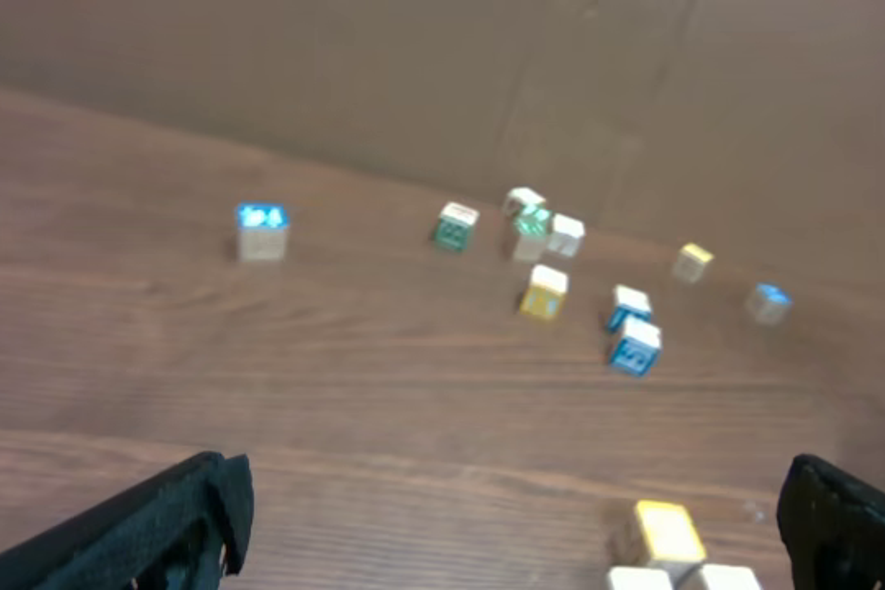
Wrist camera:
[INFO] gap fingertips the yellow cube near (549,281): 350 millimetres
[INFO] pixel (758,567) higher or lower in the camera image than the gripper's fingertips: lower
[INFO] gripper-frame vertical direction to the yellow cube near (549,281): down
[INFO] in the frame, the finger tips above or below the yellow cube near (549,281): below
